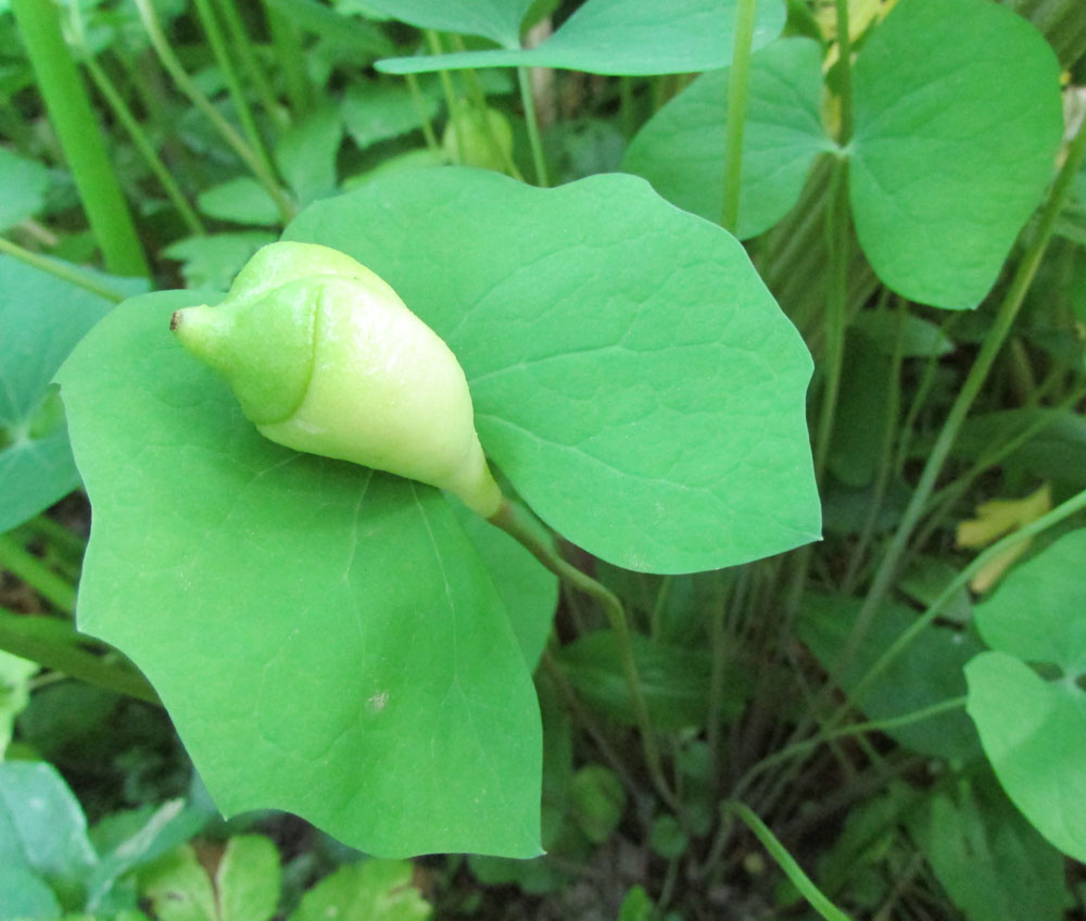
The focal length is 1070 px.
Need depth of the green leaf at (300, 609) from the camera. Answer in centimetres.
10.0

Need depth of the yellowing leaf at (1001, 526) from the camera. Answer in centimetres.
19.7

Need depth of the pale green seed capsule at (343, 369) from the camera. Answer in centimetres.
9.1

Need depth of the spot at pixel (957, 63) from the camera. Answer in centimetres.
12.9

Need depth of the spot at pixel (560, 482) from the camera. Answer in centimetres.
10.7

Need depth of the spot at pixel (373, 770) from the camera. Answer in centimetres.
10.2

